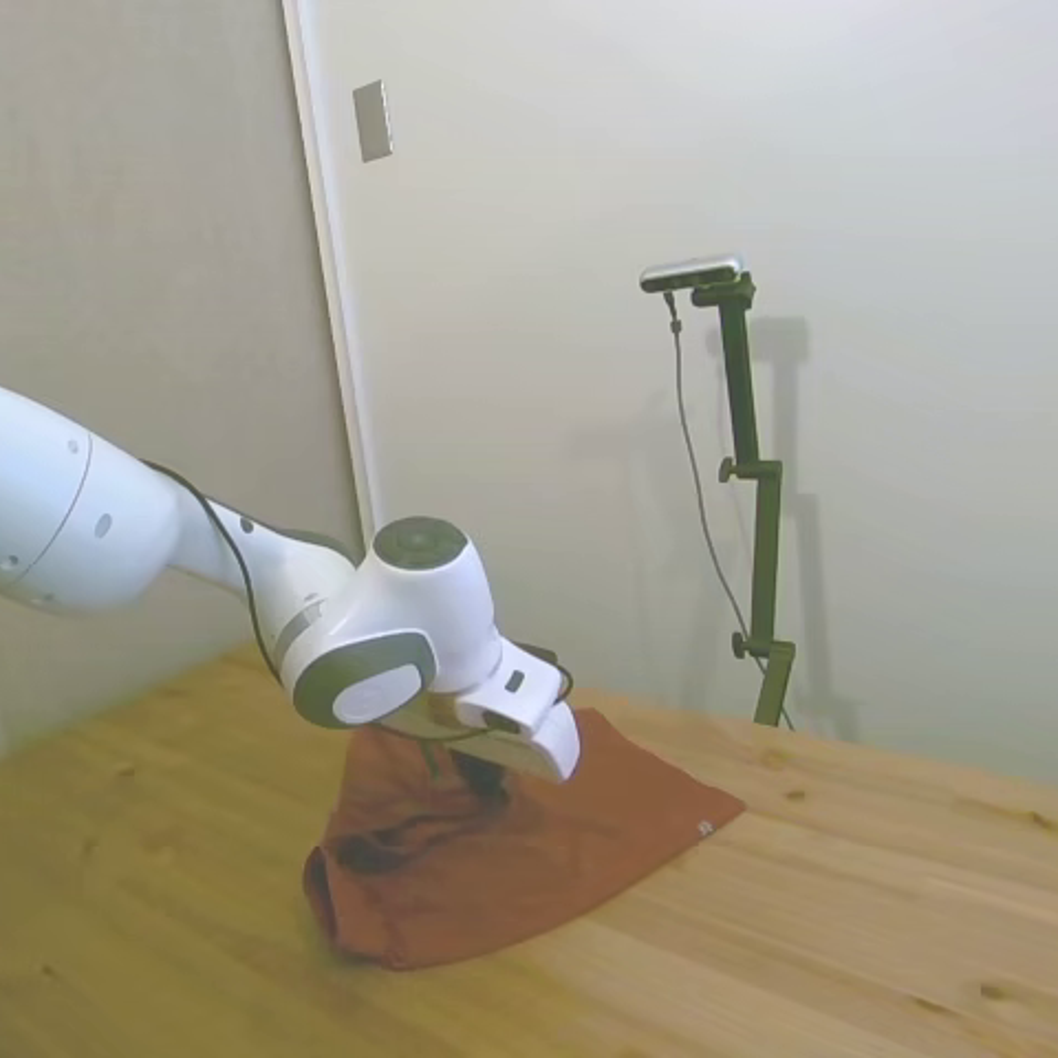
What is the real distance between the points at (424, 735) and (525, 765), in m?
0.10
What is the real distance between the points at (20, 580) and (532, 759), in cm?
44.3
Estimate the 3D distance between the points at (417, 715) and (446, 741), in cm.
3.6
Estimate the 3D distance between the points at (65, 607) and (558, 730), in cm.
40.0
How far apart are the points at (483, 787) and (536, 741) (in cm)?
15.7
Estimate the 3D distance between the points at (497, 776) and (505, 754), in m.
0.06
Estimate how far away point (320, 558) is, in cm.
71.7
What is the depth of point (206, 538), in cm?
65.6
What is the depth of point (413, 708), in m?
0.80
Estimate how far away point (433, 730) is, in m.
0.80
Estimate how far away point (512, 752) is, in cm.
75.4
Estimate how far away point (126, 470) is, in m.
0.51
